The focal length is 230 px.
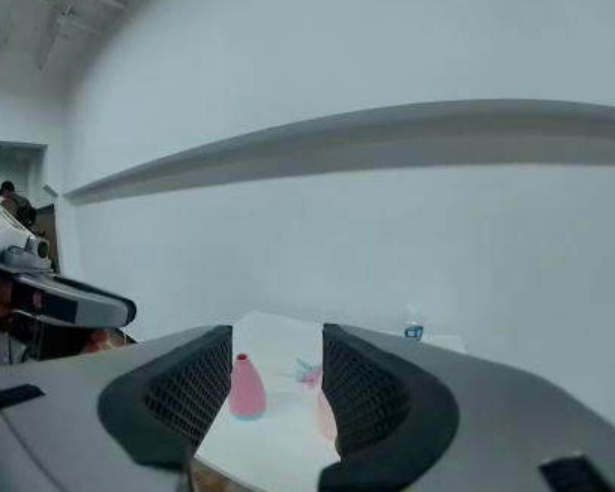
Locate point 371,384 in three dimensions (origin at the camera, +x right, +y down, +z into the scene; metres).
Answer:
(0.025, 0.053, 0.082)

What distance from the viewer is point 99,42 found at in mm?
1168

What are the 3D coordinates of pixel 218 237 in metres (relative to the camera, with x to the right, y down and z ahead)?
(-0.432, -0.034, 1.054)

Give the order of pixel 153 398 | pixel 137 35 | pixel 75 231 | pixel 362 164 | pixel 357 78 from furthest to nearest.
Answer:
pixel 75 231
pixel 137 35
pixel 362 164
pixel 357 78
pixel 153 398

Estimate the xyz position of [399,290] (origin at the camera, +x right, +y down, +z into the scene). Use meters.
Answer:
(0.322, 0.157, 0.789)

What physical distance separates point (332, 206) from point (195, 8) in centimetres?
128.0

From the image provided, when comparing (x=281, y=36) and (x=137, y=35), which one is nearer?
(x=281, y=36)

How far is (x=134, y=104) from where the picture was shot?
98.8 cm

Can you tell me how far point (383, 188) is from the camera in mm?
759

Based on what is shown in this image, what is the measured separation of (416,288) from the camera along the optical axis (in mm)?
768

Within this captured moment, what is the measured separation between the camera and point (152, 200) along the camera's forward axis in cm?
123.8

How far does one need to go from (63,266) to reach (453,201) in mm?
3820

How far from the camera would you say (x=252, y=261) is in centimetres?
99.4

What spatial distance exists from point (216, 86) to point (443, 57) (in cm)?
83.2

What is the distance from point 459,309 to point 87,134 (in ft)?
9.188

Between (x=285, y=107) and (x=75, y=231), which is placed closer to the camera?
(x=285, y=107)

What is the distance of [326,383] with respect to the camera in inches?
4.49

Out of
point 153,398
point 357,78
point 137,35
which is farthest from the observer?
point 137,35

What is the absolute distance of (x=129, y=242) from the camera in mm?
1420

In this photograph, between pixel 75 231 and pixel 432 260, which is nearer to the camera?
pixel 432 260

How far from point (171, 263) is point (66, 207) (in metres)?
2.359

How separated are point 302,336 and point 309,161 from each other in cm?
64.1

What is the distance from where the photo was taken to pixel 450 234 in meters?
0.705
